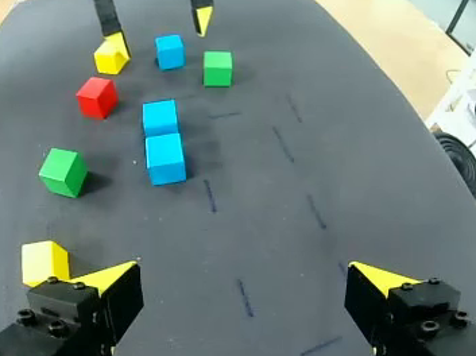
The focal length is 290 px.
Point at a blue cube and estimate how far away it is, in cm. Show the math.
Position in the image: (166, 162)
Edges: (161, 135), (169, 183)
Size in pixels = √((169 − 161)² + (183 − 135)²) = 49 px
True size ≈ 4.0 cm
Depth = focal length × true size ÷ size in pixels = 290 × 4.0 ÷ 49 = 23.7 cm
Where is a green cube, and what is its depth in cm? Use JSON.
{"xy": [64, 169], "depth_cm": 19.8}
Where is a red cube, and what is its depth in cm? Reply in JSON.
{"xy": [97, 96], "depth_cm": 24.6}
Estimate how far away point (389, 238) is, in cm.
23.6
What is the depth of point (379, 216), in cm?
24.8
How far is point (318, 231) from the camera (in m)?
0.233
